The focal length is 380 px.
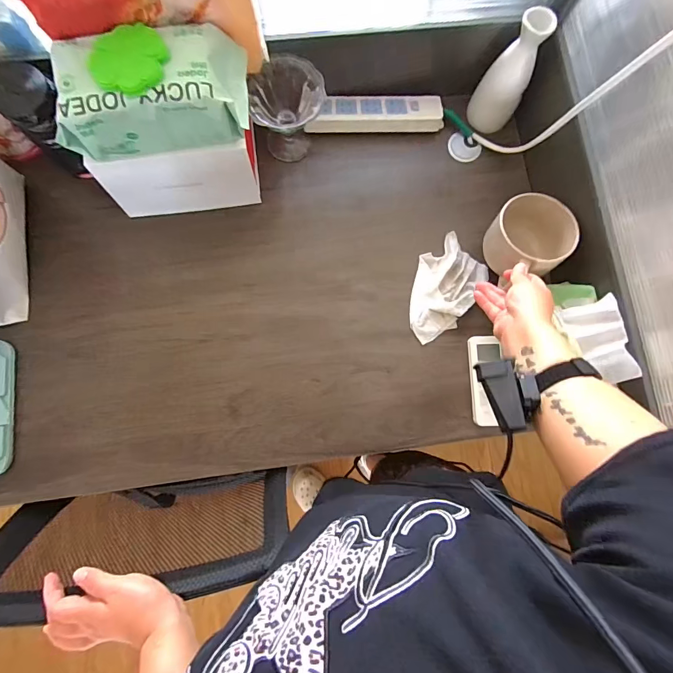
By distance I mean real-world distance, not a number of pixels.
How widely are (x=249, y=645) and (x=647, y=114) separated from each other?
73.4 centimetres

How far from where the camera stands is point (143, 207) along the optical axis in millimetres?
585

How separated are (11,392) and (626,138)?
0.977m

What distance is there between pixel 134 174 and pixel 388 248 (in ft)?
1.284

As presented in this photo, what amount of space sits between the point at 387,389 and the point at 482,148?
0.447m

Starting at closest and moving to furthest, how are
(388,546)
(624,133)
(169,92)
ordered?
(388,546), (169,92), (624,133)

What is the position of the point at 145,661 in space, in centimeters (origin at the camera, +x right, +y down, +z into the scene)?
(-18.9, 32.1, 37.1)

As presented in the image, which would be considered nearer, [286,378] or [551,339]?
[551,339]

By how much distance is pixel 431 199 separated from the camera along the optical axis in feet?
2.078

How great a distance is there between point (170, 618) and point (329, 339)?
1.267 feet

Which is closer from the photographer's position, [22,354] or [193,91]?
[193,91]

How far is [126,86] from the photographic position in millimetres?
409

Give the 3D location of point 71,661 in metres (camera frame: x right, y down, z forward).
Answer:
(-0.866, 1.060, 1.228)

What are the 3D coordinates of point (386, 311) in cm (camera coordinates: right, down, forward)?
(7.9, -4.0, 60.3)

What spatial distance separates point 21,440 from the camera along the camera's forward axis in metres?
0.554

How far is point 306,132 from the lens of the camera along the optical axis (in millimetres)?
635

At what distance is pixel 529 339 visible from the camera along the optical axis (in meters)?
0.416

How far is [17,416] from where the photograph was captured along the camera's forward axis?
0.557 m

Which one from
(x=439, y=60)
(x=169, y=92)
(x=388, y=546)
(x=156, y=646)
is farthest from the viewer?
(x=439, y=60)

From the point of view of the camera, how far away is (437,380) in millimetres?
589

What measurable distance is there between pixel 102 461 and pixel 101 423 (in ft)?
0.184

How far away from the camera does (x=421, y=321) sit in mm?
603
